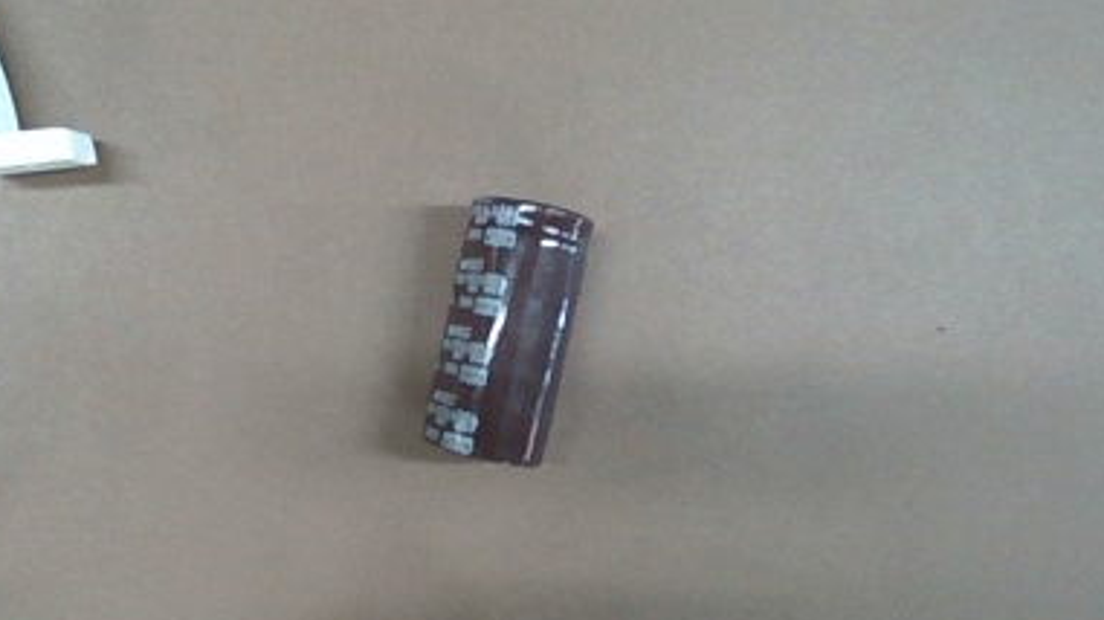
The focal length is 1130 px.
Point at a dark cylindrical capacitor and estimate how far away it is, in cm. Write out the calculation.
Position in the image: (525, 247)
Edges: (480, 456), (533, 204)
Apparent size = √((533 − 480)² + (456 − 204)²) = 258 px
True size ≈ 6.0 cm
Distance = focal length × true size / apparent size = 1130 × 6.0 / 258 = 26.3 cm
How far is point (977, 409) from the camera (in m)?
0.31
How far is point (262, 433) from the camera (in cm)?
28.6
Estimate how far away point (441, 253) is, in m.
0.29
